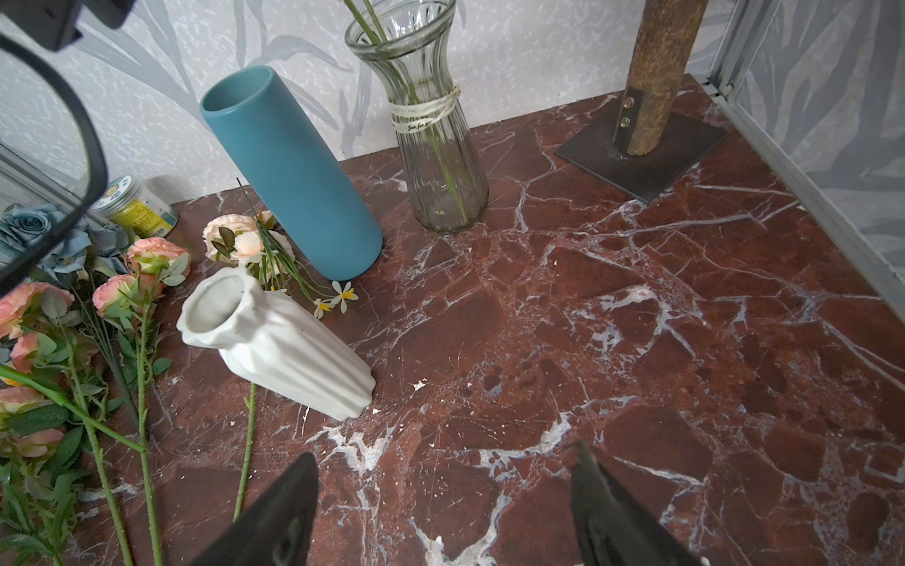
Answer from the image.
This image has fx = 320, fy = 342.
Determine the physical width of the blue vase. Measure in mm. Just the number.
81

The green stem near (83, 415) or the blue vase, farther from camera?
green stem

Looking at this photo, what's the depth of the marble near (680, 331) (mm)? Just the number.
294

